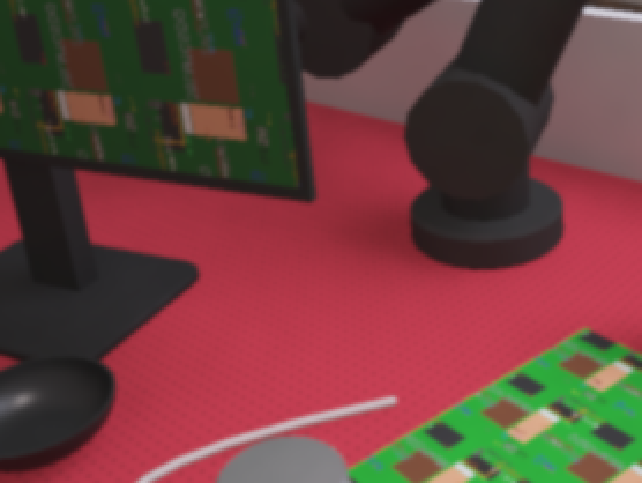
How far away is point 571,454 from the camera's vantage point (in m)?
0.591

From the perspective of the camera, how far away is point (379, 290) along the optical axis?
0.830 metres

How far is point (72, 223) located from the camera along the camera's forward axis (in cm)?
84.7

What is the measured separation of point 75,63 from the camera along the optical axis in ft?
2.403

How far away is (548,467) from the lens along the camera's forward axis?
583 millimetres

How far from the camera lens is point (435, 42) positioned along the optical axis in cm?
108.8

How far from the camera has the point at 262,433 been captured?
670 millimetres
